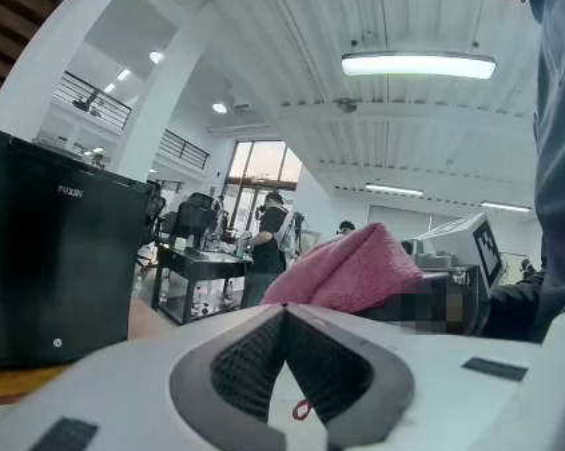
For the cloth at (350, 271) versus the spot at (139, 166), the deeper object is the spot at (139, 166).
